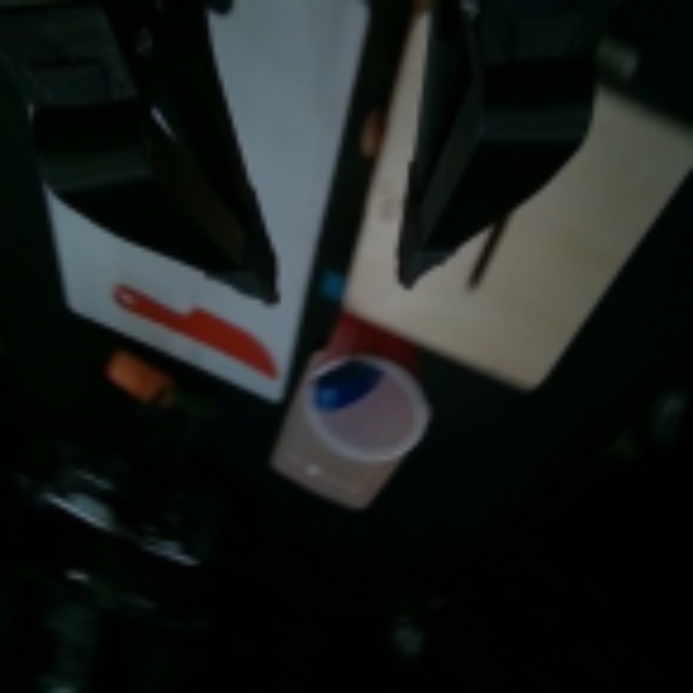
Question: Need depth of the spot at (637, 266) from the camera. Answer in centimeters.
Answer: The depth is 35.1 centimeters.

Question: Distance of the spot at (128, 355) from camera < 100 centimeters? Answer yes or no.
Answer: yes

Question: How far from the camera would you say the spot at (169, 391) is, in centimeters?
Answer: Depth: 51.5 centimeters.

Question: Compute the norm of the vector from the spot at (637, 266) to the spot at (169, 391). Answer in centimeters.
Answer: Around 49.5 centimeters.

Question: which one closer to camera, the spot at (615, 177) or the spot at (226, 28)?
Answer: The spot at (615, 177) is the nearer one.

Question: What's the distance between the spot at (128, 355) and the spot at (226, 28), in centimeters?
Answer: Estimated: 32.4 centimeters.

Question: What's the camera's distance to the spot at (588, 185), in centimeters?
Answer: It's roughly 22.1 centimeters from the lens.

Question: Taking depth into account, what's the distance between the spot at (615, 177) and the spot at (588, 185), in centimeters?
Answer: Just about 1.3 centimeters.

